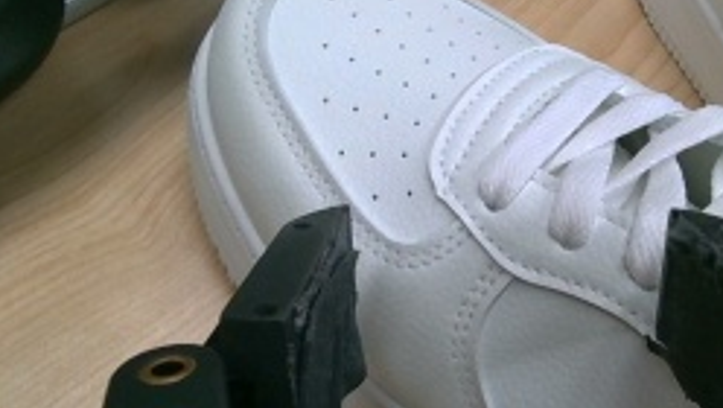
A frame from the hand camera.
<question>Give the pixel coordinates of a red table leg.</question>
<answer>The camera can't see the red table leg from here.</answer>
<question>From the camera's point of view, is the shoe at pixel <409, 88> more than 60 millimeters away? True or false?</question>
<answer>True.</answer>
